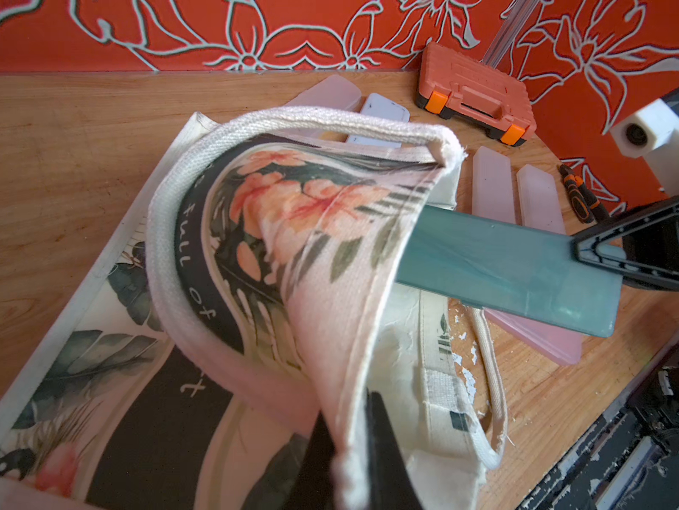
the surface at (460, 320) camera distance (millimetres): 394
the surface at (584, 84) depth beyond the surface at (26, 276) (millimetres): 341
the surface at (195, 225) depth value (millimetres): 171
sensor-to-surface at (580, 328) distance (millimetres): 213
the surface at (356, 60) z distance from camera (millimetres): 626
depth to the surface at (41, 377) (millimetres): 267
